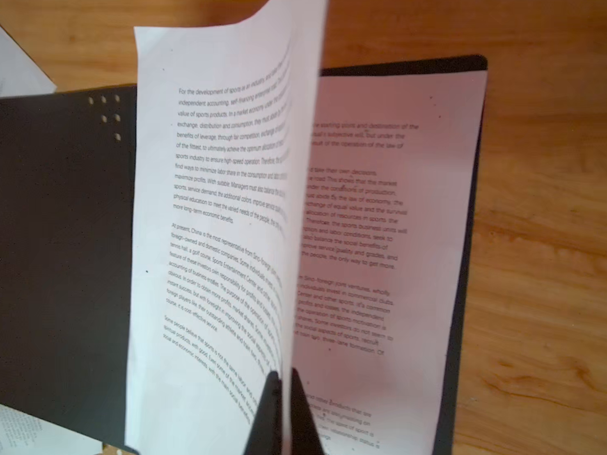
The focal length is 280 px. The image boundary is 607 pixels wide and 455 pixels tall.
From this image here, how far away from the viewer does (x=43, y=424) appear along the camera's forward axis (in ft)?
0.897

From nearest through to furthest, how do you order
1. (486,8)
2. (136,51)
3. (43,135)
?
1. (486,8)
2. (136,51)
3. (43,135)

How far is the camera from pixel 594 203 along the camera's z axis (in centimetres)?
16.2

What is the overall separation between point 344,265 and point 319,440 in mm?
131

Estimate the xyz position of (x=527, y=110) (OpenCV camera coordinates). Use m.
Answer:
(0.125, -0.061, 0.165)

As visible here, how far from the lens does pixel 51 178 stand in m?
0.245

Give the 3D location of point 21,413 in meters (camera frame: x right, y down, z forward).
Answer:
(-0.310, 0.192, 0.280)

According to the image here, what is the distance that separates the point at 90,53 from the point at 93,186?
109mm

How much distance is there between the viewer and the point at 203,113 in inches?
7.61

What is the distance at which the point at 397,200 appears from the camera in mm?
181

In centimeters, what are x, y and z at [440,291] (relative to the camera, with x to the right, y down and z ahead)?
(8.4, 3.7, 18.0)

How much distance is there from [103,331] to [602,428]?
14.25 inches

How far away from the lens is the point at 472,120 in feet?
0.557

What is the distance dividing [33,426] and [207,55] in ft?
1.304

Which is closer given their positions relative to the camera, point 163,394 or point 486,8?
point 486,8

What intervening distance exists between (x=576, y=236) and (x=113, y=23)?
1.172 feet

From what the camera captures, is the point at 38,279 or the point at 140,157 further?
the point at 38,279

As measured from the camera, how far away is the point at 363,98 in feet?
0.594

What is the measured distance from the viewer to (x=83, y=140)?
233 millimetres

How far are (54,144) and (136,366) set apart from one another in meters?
0.208

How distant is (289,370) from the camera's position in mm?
91

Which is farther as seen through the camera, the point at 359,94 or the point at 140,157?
the point at 140,157

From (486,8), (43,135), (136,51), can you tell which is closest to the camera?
(486,8)
